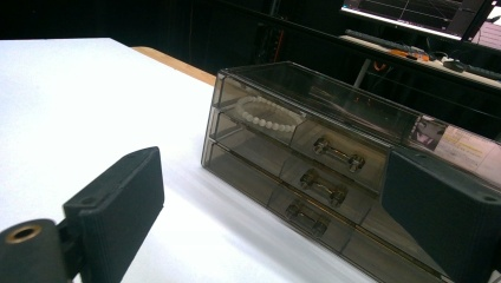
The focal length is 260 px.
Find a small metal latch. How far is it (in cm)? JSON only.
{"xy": [312, 181], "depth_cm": 20.1}
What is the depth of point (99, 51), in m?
0.493
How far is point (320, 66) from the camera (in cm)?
178.1
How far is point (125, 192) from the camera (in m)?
0.068
